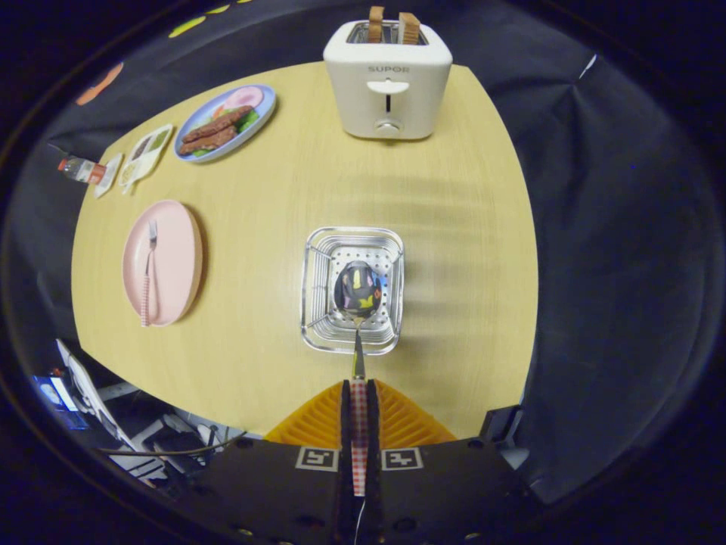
So how far is point column 426, row 208 from the table at column 302, row 182?
16.9 centimeters.
How far from the camera would you say point column 501, row 166 is?
28.8 centimeters.
Could you estimate how far the table at column 302, row 182 is from the camera?
30.0 centimeters.
Depth to point column 426, row 208, please.
28.6 centimeters.
